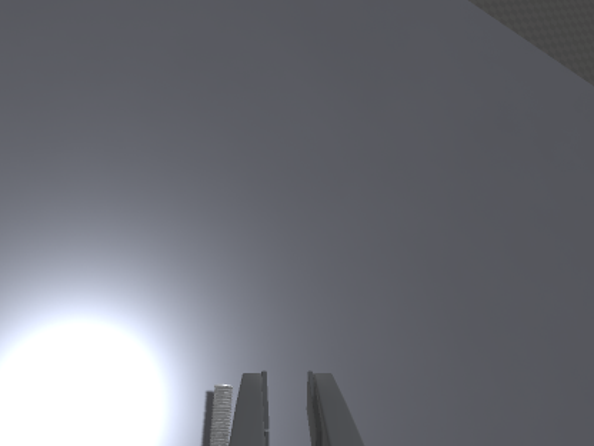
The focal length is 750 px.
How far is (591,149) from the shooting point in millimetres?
459

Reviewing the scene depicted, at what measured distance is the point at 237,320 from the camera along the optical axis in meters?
0.32

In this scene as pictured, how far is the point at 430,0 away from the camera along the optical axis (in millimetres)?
449

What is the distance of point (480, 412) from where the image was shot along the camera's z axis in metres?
0.36

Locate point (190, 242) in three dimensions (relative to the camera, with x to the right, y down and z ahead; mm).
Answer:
(-47, 9, 328)

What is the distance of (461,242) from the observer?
39.2cm

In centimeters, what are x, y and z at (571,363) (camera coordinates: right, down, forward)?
(13.9, 7.1, 39.3)

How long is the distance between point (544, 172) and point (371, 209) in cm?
12.1

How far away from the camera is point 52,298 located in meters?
0.29

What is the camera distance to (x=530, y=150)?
1.433ft

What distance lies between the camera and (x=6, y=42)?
0.33 m
